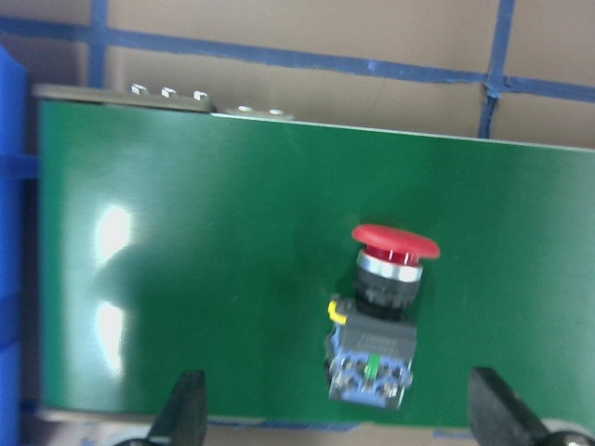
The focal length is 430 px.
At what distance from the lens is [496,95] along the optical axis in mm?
276

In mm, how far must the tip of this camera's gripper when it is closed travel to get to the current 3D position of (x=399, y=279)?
65

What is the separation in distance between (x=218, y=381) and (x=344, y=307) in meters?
0.07

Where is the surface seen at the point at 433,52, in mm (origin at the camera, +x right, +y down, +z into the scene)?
(84, -108, 271)

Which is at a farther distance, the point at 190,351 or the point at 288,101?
the point at 288,101

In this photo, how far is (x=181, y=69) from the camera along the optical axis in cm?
26.4

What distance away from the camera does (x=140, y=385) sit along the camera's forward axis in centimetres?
21.2

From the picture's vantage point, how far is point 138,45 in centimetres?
26.1

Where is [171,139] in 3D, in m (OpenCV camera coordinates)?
(-0.060, -0.039, 0.200)

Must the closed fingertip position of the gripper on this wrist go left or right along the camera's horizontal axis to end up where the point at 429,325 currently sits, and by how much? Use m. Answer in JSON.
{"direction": "right", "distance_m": 0.053}

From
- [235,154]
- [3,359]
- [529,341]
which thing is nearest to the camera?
[235,154]

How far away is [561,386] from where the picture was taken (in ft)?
0.74

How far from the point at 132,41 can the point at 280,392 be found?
220 mm

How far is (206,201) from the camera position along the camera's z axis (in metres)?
0.20

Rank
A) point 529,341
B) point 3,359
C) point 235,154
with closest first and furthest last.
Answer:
point 235,154 < point 529,341 < point 3,359

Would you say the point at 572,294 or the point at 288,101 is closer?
the point at 572,294

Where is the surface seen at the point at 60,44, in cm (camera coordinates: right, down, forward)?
(-14.4, -10.9, 25.8)

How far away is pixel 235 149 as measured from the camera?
0.663 ft

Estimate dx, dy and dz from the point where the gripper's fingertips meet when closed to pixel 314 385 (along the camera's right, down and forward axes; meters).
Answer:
(-0.005, 0.023, 0.057)

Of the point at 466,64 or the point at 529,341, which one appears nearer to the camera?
the point at 529,341

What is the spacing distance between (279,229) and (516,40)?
20.0 centimetres

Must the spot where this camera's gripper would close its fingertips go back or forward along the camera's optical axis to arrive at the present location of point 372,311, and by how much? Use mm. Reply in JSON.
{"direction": "forward", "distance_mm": 45}

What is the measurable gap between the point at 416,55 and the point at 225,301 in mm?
190

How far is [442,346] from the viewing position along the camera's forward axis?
0.722ft

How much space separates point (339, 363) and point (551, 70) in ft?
0.76

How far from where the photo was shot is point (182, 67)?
10.39 inches

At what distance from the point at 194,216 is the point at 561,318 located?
19.4cm
